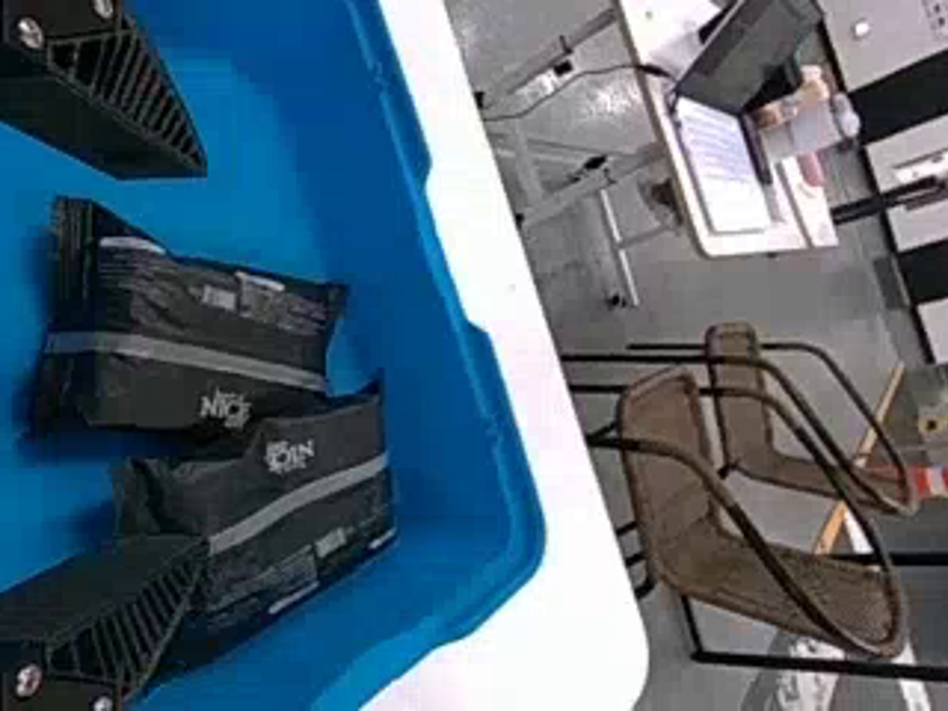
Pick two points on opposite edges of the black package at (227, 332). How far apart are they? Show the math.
Actual span ≈ 11.2 cm
Endpoints: (55, 313), (326, 343)
Span in pixels = √((326 - 55)² + (343 - 313)²) = 273 px
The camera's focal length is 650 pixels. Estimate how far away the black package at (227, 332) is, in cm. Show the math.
Distance from the camera = focal length · actual span / span in pixels = 650 · 11.2 / 273 = 26.7 cm
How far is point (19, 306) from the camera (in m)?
0.234
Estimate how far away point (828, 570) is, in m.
1.288
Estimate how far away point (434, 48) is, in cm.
49.0
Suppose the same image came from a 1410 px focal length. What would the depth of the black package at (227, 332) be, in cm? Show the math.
Distance from the camera = focal length · actual span / span in pixels = 1410 · 11.2 / 273 = 57.8 cm
